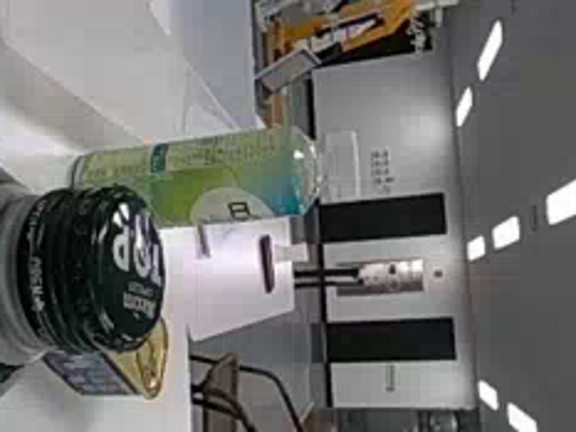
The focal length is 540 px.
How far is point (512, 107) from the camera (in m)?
6.33
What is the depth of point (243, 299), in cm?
126.4
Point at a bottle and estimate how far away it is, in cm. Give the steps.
Pixel: (243, 176)
Opposite edges: (194, 141), (202, 220)
Size in pixels = √((202 - 194)² + (220 - 141)²) = 79 px
Real size ≈ 4.8 cm
Distance = focal length · real size / size in pixels = 540 · 4.8 / 79 = 32.8 cm
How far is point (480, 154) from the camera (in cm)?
836.6
